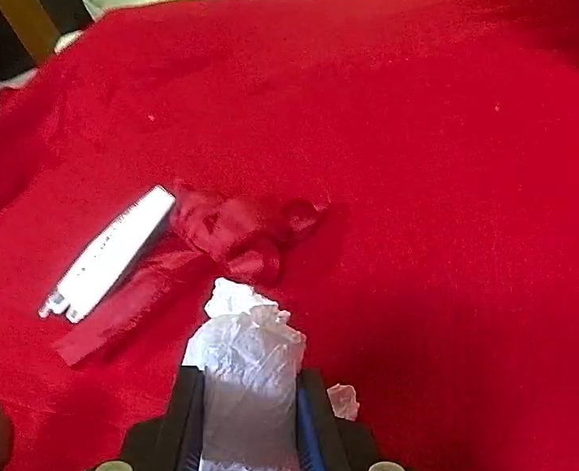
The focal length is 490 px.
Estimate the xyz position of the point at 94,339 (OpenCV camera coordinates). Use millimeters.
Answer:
(-111, 60, 261)

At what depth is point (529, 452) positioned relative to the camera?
0.16 m

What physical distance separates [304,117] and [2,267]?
31.0 cm

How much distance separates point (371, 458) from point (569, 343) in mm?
143

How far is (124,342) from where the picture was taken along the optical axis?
0.902ft

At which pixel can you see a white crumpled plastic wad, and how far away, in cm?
[247, 365], 11.2 cm

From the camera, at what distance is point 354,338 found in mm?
224

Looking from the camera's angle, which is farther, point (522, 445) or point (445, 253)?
point (445, 253)

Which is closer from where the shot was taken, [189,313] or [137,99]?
[189,313]

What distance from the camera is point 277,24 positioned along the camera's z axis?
546 millimetres

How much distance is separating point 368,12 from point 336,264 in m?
0.37

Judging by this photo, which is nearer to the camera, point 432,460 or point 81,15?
point 432,460

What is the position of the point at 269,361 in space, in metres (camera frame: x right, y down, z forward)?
(-0.004, 0.030, 0.112)

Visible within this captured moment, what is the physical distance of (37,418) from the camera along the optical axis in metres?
0.26

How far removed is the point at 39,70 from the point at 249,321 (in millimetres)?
621

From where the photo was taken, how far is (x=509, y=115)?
0.959ft

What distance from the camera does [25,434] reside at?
0.25m

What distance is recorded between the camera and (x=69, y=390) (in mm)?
266
